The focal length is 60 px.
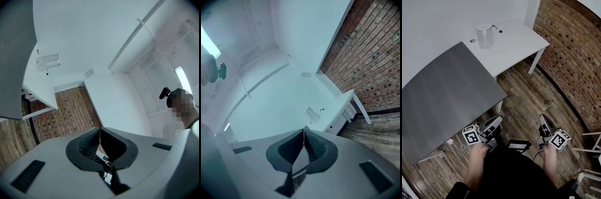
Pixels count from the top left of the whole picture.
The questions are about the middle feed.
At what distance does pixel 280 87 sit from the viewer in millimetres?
1122

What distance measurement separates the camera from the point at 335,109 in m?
0.596

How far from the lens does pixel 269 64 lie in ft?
3.920

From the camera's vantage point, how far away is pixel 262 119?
0.948m

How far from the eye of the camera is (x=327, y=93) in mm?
1132

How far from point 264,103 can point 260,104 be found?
104 mm

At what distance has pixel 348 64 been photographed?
1.917 feet

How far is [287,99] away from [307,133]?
40.02 inches

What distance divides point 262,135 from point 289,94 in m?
0.925

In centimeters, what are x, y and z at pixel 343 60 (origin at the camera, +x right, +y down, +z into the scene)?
(58.6, -54.8, 60.5)

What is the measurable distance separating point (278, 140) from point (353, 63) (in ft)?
3.227

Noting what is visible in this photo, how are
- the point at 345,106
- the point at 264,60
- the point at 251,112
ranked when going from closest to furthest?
1. the point at 345,106
2. the point at 251,112
3. the point at 264,60

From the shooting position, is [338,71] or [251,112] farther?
[251,112]

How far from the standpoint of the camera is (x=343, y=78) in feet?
2.604

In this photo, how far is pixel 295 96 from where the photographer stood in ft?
3.597

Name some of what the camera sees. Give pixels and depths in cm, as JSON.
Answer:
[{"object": "kettle", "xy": [312, 115], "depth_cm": 75.1}]

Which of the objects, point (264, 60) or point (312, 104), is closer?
point (312, 104)

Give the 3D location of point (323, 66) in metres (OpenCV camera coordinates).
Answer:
(0.428, -0.622, 0.972)
